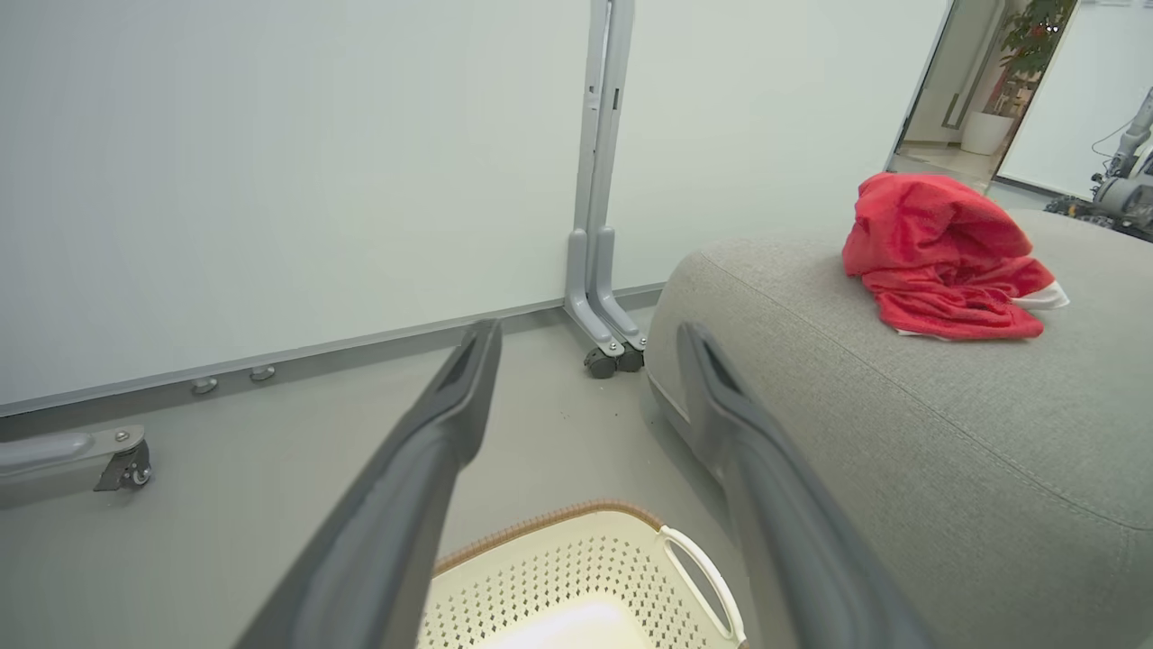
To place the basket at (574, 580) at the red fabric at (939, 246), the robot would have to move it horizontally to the right in the image.
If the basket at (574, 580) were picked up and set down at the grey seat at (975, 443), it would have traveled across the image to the right.
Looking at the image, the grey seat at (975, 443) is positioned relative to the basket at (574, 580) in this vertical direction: up.
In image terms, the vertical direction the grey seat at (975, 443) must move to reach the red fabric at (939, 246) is up.
